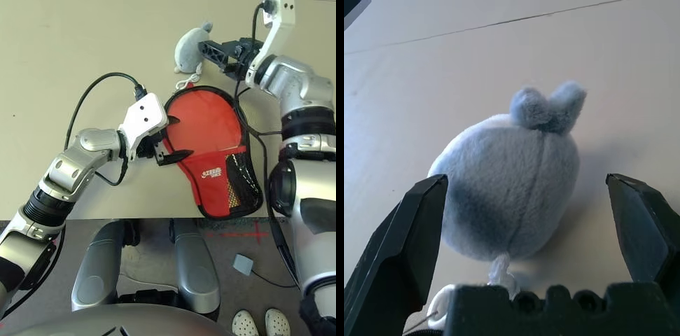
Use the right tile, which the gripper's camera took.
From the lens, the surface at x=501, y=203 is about 131 millimetres away.
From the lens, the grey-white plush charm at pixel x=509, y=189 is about 130 millimetres away.
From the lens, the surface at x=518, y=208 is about 133 millimetres away.
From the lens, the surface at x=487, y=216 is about 133 millimetres away.
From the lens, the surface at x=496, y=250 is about 143 millimetres away.
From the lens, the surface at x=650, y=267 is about 84 millimetres away.
